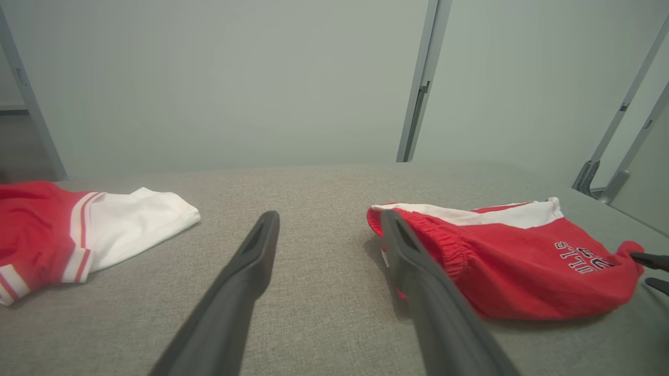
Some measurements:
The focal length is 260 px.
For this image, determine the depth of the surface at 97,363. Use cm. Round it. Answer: 16 cm.
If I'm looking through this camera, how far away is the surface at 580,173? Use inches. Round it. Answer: 46 in.
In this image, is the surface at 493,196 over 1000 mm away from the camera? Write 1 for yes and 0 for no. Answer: 0
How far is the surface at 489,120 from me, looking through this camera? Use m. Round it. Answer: 0.89 m.
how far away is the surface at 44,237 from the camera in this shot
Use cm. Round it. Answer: 22 cm.
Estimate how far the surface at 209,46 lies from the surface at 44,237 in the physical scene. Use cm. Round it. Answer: 53 cm.
